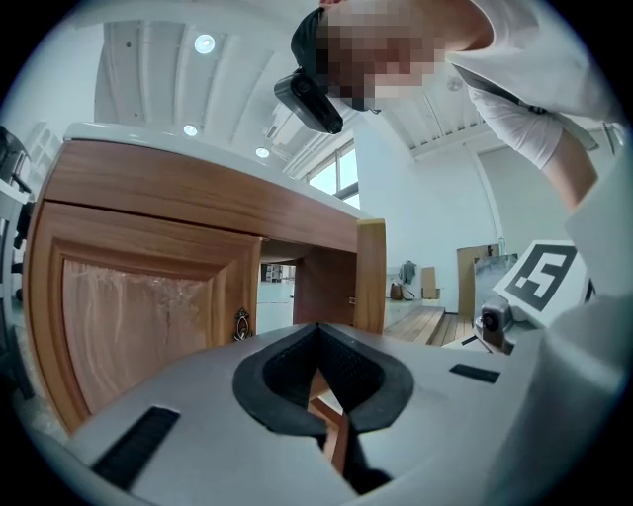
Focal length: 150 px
Which has more distance from the camera: the white countertop near (197, 144) or the spot at (423, 222)?
[a] the spot at (423, 222)
[b] the white countertop near (197, 144)
a
Looking at this photo, would you say the spot at (392, 231) is nearer to the camera than the spot at (337, 284)?
[a] No
[b] Yes
a
Please tell me the depth of the spot at (350, 199) as seen from the camera.
[a] 0.6 m
[b] 4.5 m
[c] 2.3 m
[d] 1.2 m
b
